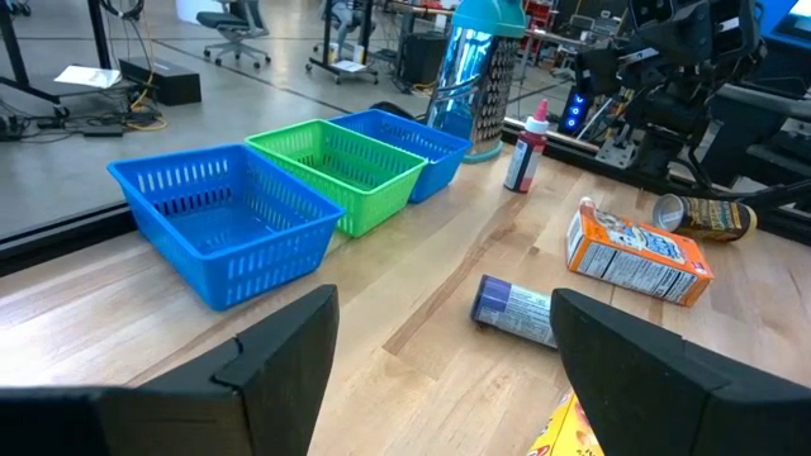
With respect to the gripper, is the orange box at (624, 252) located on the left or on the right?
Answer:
Right.
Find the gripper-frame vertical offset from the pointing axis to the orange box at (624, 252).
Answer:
Down by 112 millimeters.
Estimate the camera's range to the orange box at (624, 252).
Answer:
About 428 millimeters.
